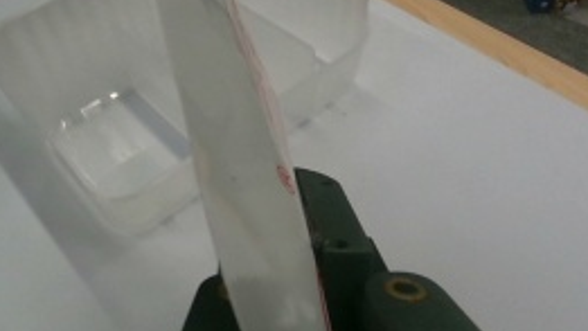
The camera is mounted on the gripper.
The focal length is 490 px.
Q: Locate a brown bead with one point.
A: not in view
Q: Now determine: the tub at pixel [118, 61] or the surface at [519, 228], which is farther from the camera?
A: the tub at pixel [118, 61]
